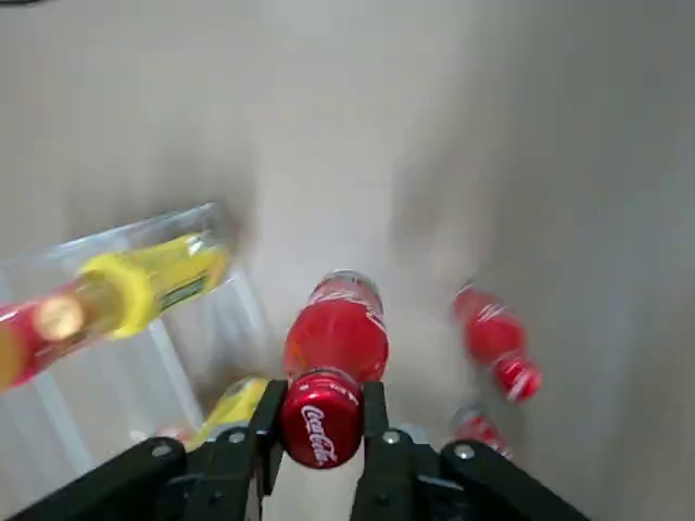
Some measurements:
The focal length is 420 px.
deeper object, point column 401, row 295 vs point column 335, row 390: point column 401, row 295
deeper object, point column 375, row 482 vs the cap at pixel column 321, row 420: cap at pixel column 321, row 420
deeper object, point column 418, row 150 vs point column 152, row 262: point column 418, row 150
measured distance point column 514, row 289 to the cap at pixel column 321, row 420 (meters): 0.40
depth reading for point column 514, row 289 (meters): 0.48
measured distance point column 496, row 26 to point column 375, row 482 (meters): 0.47
